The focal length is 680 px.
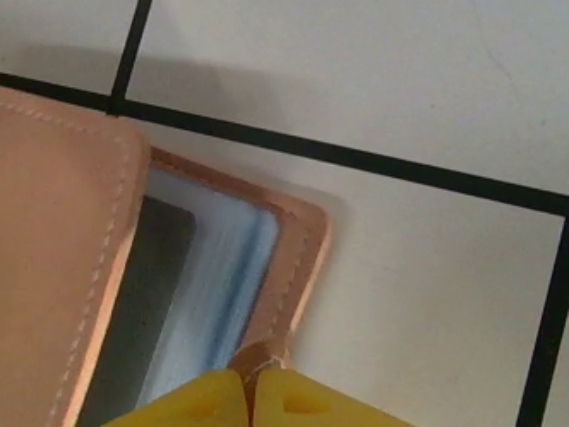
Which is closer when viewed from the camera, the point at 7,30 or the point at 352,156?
the point at 352,156

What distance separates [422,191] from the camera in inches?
5.18

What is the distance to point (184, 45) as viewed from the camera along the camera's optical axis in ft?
0.492

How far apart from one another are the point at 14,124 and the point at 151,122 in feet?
0.110

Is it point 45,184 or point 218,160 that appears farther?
point 218,160

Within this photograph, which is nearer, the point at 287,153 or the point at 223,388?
the point at 223,388

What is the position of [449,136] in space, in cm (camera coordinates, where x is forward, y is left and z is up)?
(13.1, -3.1, 1.5)

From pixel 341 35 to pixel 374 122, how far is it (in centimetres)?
2.0

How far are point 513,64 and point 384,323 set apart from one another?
2.14 inches

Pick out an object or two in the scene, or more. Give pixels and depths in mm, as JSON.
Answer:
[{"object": "black credit card", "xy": [146, 292], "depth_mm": 137}, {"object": "grey-blue panel", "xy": [221, 268], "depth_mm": 135}]

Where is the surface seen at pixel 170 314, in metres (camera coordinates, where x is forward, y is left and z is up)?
(0.136, 0.023, -0.020)

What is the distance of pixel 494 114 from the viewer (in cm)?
12.9

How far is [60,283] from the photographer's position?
114 mm

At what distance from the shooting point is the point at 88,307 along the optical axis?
11.0 cm

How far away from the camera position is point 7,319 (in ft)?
0.390

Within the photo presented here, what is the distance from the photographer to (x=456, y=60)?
13.2 centimetres

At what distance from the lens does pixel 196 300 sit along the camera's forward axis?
5.33 inches

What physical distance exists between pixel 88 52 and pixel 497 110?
94 mm
